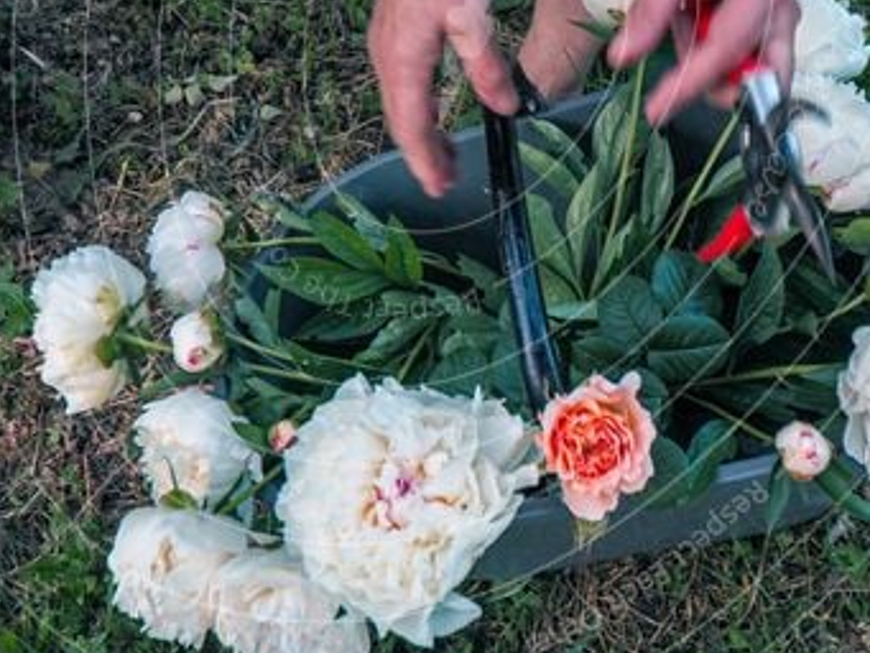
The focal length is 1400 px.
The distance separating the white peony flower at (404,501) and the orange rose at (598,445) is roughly 11 cm.
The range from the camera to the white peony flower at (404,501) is 78 cm.
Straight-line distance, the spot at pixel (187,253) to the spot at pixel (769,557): 57 cm.
